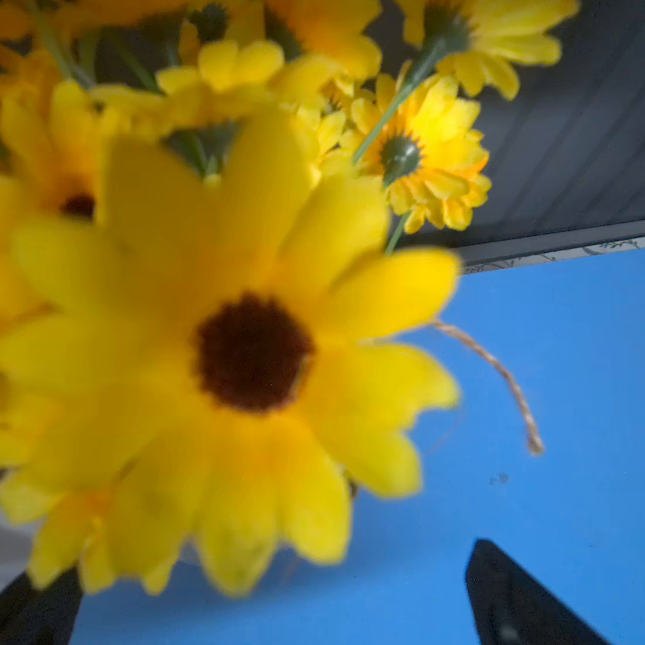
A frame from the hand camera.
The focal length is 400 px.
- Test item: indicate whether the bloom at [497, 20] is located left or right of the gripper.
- right
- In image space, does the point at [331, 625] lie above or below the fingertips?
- below
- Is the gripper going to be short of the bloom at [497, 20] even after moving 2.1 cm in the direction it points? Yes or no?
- yes
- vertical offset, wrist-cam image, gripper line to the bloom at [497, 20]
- 10.5 cm up
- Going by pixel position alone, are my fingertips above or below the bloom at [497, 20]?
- below
